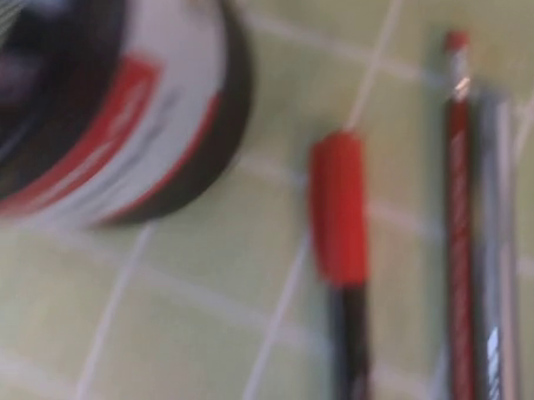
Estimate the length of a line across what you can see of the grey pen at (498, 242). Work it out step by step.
Real size: about 1.1 cm
Edge pixels: (474, 243), (514, 242)
Apparent size = sqrt((514 - 474)^2 + (243 - 242)^2) = 40 px
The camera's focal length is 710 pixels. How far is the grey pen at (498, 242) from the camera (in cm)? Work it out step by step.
Depth = focal length * real size / apparent size = 710 * 1.1 / 40 = 19.5 cm
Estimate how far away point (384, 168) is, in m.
0.203
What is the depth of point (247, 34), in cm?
21.4
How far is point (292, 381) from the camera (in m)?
0.200
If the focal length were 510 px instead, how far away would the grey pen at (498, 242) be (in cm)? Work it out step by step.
Depth = focal length * real size / apparent size = 510 * 1.1 / 40 = 14.0 cm
